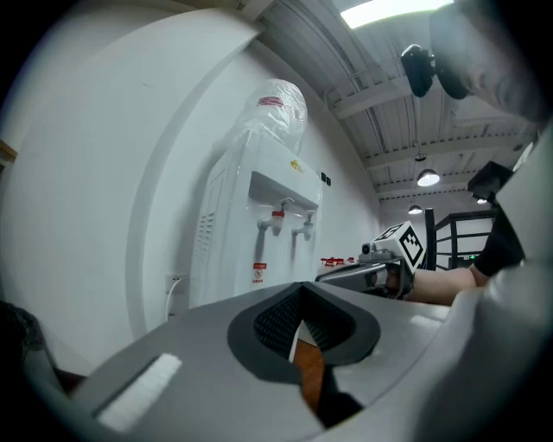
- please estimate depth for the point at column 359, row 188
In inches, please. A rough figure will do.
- Around 94 inches
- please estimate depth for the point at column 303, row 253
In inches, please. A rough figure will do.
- Around 15 inches
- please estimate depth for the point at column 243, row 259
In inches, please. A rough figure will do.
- Around 10 inches
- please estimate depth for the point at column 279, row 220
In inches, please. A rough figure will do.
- Around 10 inches
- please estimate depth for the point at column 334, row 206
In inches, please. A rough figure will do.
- Around 59 inches
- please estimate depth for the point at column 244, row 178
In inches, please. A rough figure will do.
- Around 9 inches
